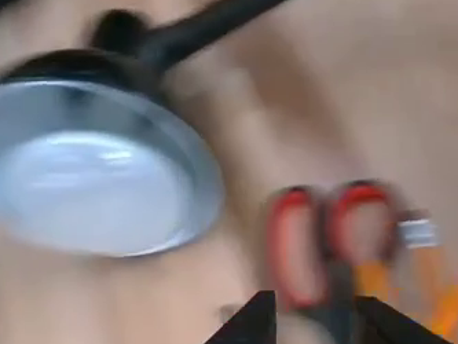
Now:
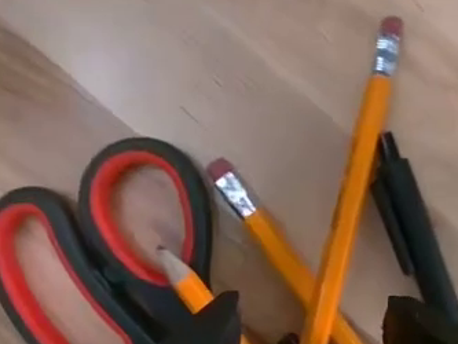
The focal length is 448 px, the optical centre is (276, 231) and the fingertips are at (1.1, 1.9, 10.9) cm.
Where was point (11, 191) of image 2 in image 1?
[294, 185]
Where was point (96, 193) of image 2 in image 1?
[341, 201]
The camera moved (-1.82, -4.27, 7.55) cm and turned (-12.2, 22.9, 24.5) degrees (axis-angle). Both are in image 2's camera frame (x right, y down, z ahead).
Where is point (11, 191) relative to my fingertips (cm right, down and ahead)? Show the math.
In image 1: (294, 185)
Lens distortion: small
With the camera's turn undone = (294, 185) rotated by (12.2, -22.9, -24.5) degrees = (62, 117)
Disparity in y = 117 - 191 = -74 px
Pixels from centre = 117 - 231 = -114 px
Depth = (focal length · move down - pixels from centre · move ahead) / disparity = (448 · (-4.27) - (-114) · 7.55) / (-74) = (-1912.96 - (-860.7)) / (-74) = -1052.26 / (-74) = 14.2 cm
Right of the camera = (x - centre x) · depth / focal length = (11 - 276) · 14.2 / 448 = -8.4 cm
Down from the camera = (y - centre y) · depth / focal length = (191 - 231) · 14.2 / 448 = -1.3 cm
From the fingertips = (right, down, depth) - fingertips = (-8.4, -1.3, 14.2) - (1.1, 1.9, 10.9) = (-9.5, -3.2, 3.3) cm
Would closing now pinch that exact spot? no
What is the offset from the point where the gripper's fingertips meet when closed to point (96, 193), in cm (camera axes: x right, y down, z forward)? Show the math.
In image 1: (341, 201)
Lens distortion: small
With the camera's turn undone = (341, 201) rotated by (12.2, -22.9, -24.5) degrees = (121, 115)
Disparity in y = 115 - 193 = -78 px
Pixels from centre = 115 - 231 = -116 px
Depth = (focal length · move down - pixels from centre · move ahead) / disparity = (448 · (-4.27) - (-116) · 7.55) / (-78) = (-1912.96 - (-875.8)) / (-78) = -1037.16 / (-78) = 13.3 cm
Right of the camera = (x - centre x) · depth / focal length = (96 - 276) · 13.3 / 448 = -5.3 cm
Down from the camera = (y - centre y) · depth / focal length = (193 - 231) · 13.3 / 448 = -1.1 cm
From the fingertips = (right, down, depth) - fingertips = (-5.3, -1.1, 13.3) - (1.1, 1.9, 10.9) = (-6.4, -3.0, 2.4) cm
Would closing now pinch that exact spot? no
